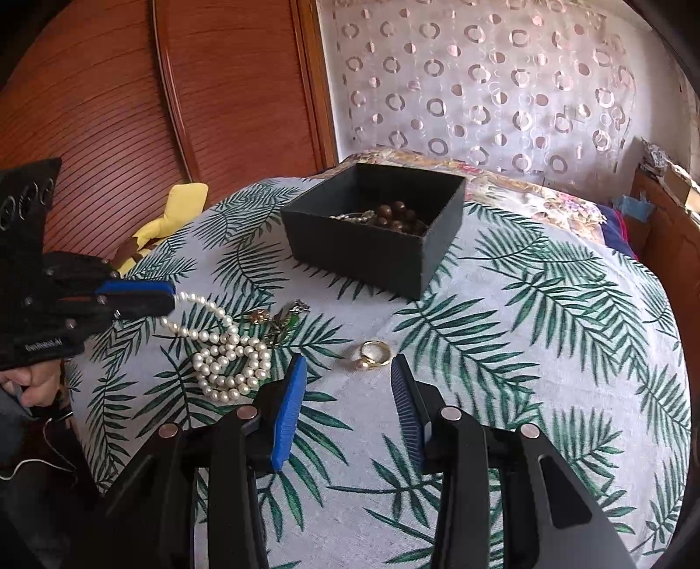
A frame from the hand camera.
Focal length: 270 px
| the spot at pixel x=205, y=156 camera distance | 77.7cm |
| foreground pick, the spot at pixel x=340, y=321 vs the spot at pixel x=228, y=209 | the spot at pixel x=340, y=321 |
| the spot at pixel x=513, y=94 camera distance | 116.4cm |
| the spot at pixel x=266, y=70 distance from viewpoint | 80.6cm |
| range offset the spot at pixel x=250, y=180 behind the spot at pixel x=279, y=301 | 78.0cm |
